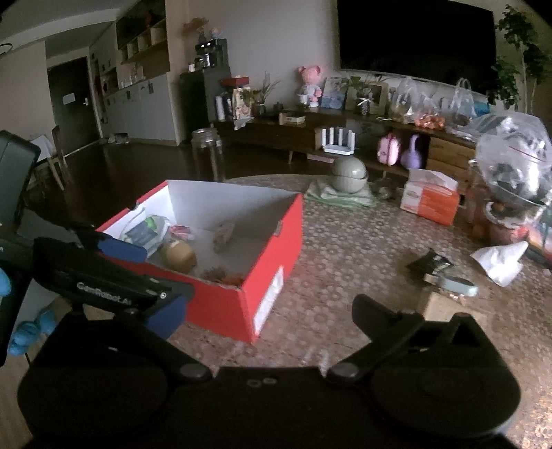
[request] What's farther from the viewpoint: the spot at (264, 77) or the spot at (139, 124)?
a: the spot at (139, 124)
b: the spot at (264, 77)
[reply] a
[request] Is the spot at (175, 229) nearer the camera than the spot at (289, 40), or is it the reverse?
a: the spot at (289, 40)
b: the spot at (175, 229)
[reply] b
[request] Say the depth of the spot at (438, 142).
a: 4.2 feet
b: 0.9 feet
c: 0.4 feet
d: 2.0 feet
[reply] a
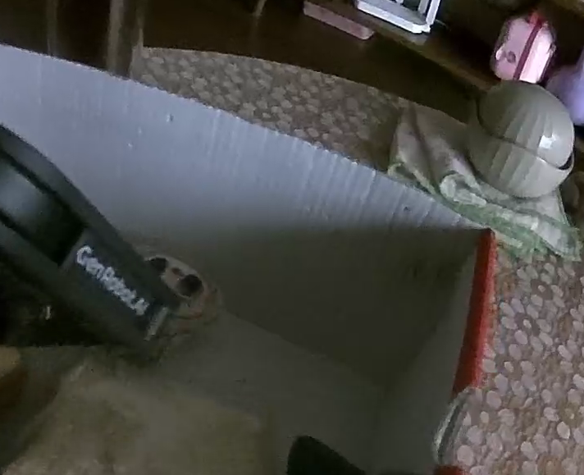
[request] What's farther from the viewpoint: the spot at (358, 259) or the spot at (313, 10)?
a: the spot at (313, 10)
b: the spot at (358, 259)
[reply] a
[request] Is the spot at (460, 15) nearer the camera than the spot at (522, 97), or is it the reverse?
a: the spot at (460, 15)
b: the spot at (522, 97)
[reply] b
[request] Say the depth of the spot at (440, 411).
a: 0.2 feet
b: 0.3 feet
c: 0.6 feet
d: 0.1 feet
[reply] c
